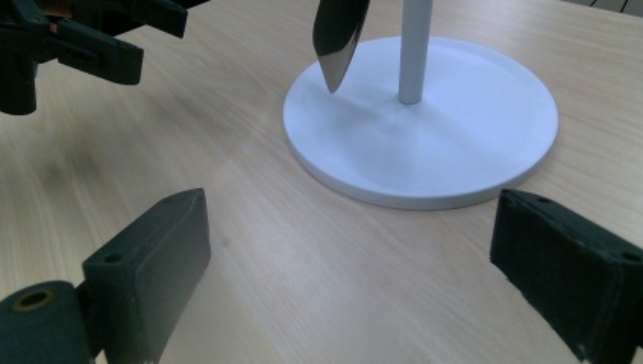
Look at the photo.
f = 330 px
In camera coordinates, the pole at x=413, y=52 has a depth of 22.9 cm.
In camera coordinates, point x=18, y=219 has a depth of 24.1 cm.
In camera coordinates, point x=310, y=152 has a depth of 23.6 cm.
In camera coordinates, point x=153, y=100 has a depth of 32.9 cm.
